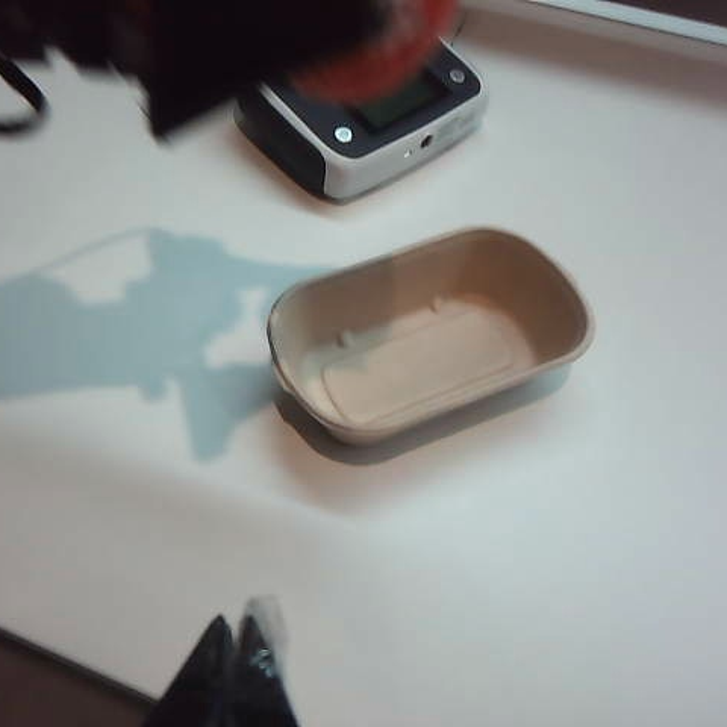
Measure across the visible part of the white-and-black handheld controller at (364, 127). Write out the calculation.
Actual span ≈ 17.8 cm
Opposite edges: (263, 152), (484, 99)
Apparent span = √((484 − 263)² + (152 − 99)²) = 227 px
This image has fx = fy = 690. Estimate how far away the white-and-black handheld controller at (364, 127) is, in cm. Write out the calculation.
Distance = focal length × actual span / apparent span = 690 × 17.8 / 227 = 54.1 cm
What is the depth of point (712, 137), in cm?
57.7
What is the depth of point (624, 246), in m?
0.50
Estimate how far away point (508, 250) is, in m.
0.44
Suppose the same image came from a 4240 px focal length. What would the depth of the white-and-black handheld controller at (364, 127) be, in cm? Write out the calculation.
Distance = focal length × actual span / apparent span = 4240 × 17.8 / 227 = 332.5 cm
